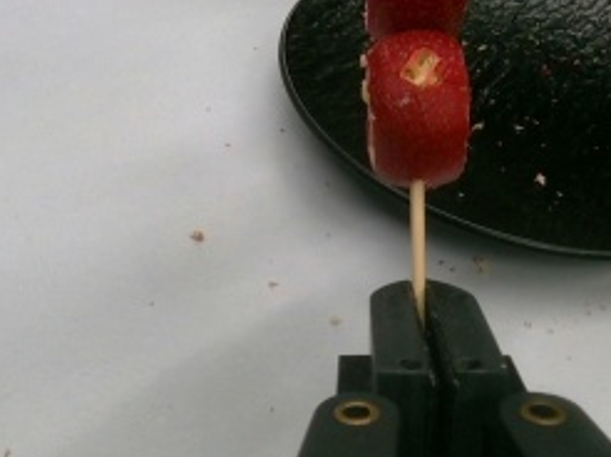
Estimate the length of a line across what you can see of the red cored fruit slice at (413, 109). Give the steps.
Actual size ~ 1.6 cm
Edges: (368, 109), (468, 109)
Size in the image = 468 - 368 = 100 px
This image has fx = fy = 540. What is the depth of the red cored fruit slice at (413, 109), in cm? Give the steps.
Depth = focal length * actual size / size in the image = 540 * 1.6 / 100 = 8.6 cm
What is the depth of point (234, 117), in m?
0.219
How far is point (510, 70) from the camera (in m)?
0.248
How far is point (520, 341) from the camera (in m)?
0.172
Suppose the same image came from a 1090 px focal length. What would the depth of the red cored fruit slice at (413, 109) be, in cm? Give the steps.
Depth = focal length * actual size / size in the image = 1090 * 1.6 / 100 = 17.4 cm
